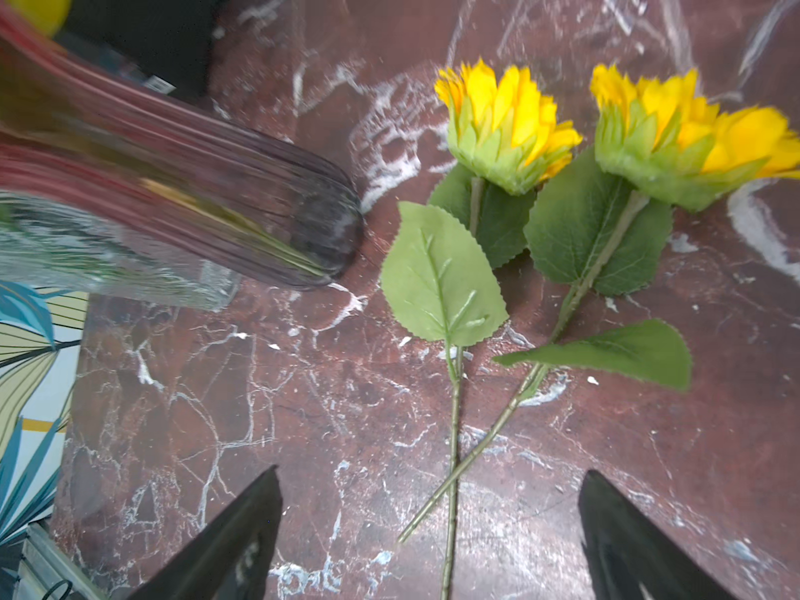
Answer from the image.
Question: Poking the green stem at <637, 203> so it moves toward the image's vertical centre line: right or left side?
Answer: right

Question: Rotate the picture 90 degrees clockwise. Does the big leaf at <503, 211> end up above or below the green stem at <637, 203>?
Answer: above

